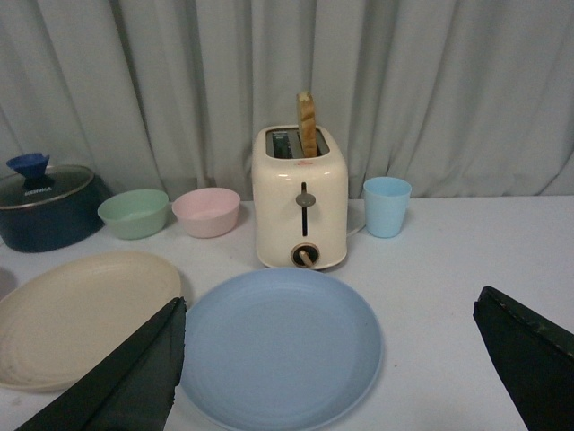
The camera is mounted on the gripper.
[request] Is the blue plate at 283,341 on the left or right of the gripper as seen in the photo?
[reply] left
[request] Can you tell how far the blue plate at 283,341 is from the camera in millimeters? Number only.
[reply] 413
[request] Distance, please: fingertips to the cream toaster. [millimeters] Number only.
[reply] 354
